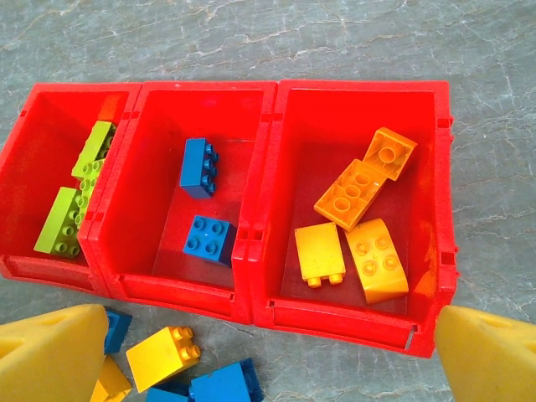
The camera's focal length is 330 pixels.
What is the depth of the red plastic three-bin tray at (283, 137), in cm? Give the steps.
Physical size ≈ 18.3 cm
Opposite edges: (227, 319), (229, 82)
Size in the image = √((229 − 227)² + (319 − 82)²) = 237 px
Depth = focal length × physical size ÷ size in the image = 330 × 18.3 ÷ 237 = 25.5 cm
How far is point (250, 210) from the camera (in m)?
0.220
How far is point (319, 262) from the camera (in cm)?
24.3
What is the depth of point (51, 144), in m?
0.325
